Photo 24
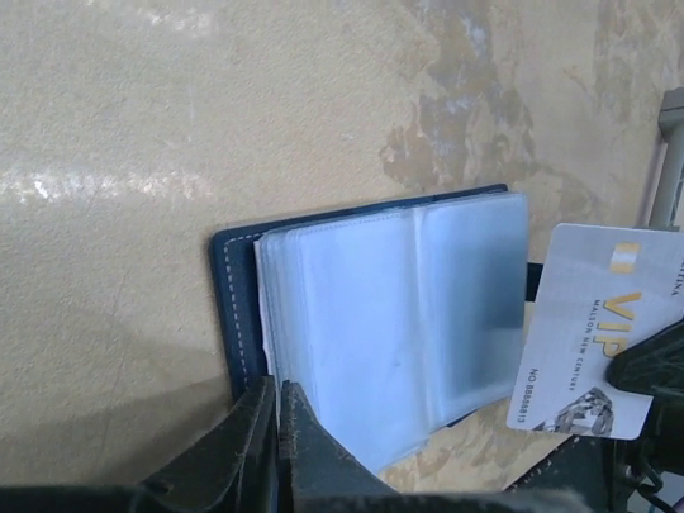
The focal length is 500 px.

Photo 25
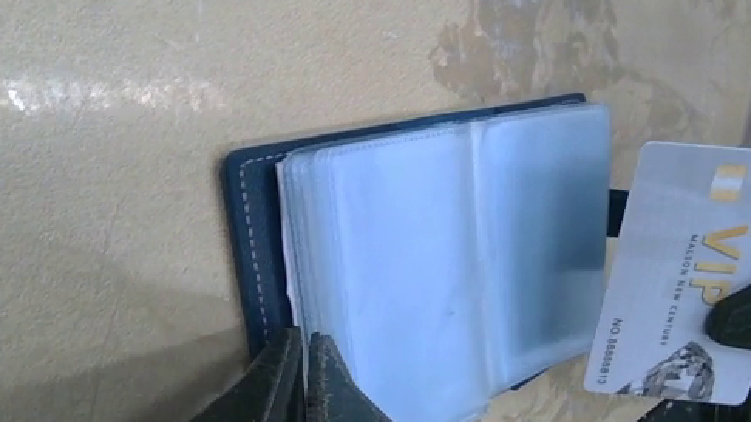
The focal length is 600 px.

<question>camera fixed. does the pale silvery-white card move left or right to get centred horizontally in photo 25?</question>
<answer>left</answer>
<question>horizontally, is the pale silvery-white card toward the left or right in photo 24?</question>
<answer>right</answer>
